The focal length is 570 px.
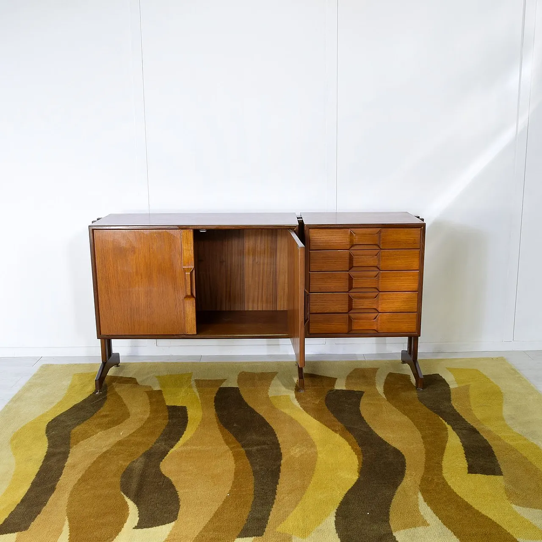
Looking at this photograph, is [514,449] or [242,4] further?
[242,4]

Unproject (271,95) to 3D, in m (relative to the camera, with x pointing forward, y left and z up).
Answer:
(3.01, 0.00, 0.93)

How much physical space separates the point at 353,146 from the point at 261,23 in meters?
0.79

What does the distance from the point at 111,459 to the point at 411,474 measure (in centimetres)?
115

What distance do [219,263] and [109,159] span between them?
2.67 ft

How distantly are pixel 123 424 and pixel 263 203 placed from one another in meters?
1.35

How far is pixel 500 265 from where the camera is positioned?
3.22 meters

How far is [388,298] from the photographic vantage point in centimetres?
276

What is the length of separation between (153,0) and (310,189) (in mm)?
1260

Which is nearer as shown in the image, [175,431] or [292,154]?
[175,431]

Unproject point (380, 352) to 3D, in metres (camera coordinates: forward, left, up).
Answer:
(3.29, -0.63, -0.47)

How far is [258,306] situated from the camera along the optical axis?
3125 millimetres

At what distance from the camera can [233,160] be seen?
307cm

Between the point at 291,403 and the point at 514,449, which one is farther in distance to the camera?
the point at 291,403

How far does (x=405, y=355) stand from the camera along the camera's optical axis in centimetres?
302

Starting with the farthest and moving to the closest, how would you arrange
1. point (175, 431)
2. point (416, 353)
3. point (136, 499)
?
point (416, 353) → point (175, 431) → point (136, 499)

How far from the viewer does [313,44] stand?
2955 millimetres

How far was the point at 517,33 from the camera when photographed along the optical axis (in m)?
2.96

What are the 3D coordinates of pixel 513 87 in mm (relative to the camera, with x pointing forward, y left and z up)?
(3014, -1282, 971)

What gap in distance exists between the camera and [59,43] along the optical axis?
2.95 meters

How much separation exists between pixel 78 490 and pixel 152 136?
1813mm

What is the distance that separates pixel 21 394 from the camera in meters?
2.80

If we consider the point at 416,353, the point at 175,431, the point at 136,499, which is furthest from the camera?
the point at 416,353
